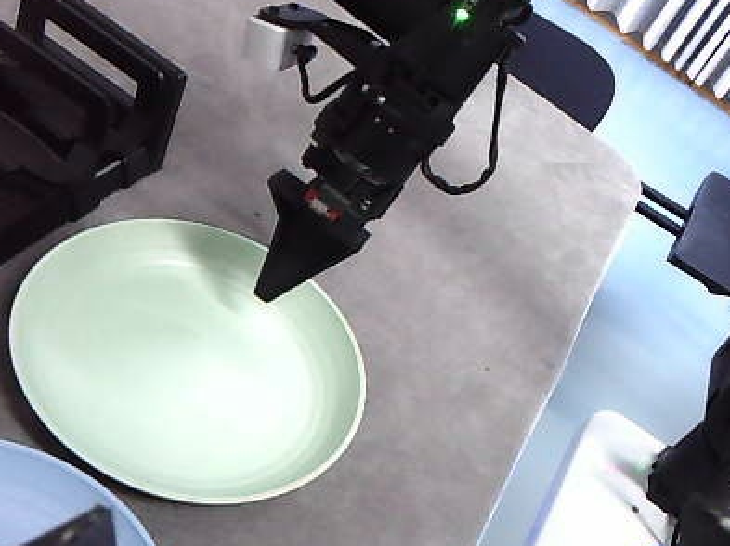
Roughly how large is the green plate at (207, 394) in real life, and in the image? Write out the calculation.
True size ~ 19.9 cm
Edge pixels: (26, 281), (348, 442)
Apparent size = sqrt((348 - 26)**2 + (442 - 281)**2) = 360 px
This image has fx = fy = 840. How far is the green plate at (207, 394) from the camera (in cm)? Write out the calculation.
Distance = focal length * true size / apparent size = 840 * 19.9 / 360 = 46.4 cm
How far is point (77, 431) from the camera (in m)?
0.434
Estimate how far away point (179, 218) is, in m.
0.568
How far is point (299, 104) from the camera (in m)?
0.707
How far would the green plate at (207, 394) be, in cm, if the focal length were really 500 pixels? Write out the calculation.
Distance = focal length * true size / apparent size = 500 * 19.9 / 360 = 27.6 cm
